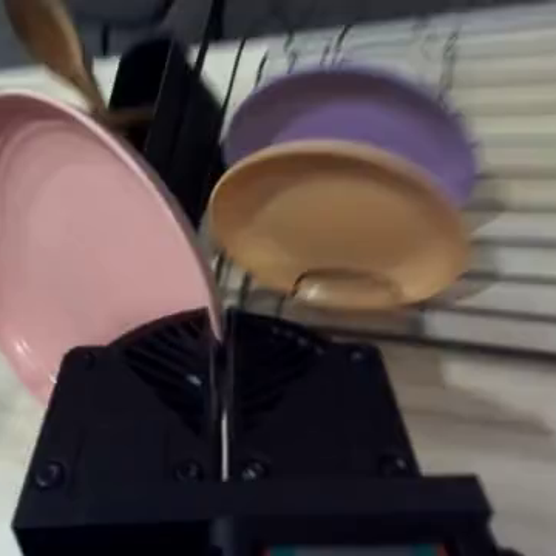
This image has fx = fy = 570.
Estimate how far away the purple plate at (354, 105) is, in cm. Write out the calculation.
True size ≈ 14.6 cm
Edge pixels: (242, 106), (471, 147)
Apparent size = √((471 − 242)² + (147 − 106)²) = 233 px
Depth = focal length × true size / apparent size = 570 × 14.6 / 233 = 35.7 cm
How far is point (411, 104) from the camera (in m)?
0.349
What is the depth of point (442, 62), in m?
0.489
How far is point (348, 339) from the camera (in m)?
0.446
